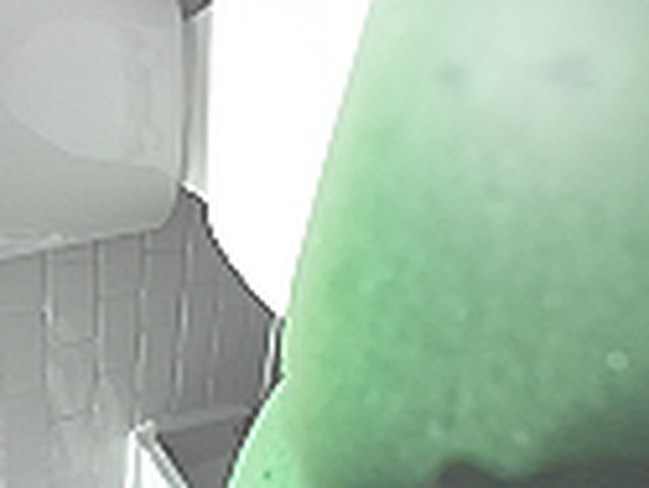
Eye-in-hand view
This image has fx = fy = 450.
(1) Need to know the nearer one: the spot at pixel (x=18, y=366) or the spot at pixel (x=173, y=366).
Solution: The spot at pixel (x=18, y=366)
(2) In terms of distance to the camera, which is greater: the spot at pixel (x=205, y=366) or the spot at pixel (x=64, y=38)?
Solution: The spot at pixel (x=205, y=366)
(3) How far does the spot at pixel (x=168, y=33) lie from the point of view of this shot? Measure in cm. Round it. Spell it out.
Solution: Fifty-four centimetres
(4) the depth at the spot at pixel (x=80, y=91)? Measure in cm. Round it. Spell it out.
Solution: Forty-nine centimetres
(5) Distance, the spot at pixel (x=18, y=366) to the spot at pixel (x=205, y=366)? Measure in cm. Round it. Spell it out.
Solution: Thirty-six centimetres
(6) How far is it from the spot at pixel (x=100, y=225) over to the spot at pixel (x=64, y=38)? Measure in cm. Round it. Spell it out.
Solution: Twenty-two centimetres
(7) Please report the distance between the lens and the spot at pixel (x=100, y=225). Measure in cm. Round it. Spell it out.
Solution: Fifty-eight centimetres
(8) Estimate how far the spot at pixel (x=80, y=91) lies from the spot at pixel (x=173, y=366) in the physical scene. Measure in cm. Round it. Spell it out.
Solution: Sixty-two centimetres
